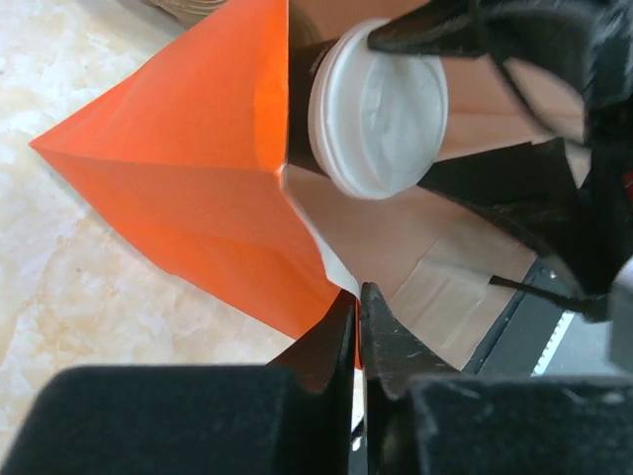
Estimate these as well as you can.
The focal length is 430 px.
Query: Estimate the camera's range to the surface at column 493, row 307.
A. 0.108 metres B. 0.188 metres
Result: B.
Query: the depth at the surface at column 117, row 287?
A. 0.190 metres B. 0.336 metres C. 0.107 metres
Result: B.
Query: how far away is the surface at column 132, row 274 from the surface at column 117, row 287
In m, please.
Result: 0.014 metres
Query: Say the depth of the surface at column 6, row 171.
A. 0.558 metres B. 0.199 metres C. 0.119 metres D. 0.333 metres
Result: D.
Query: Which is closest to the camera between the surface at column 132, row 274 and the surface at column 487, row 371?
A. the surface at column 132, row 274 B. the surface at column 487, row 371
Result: A.
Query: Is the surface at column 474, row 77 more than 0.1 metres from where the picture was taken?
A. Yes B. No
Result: A.
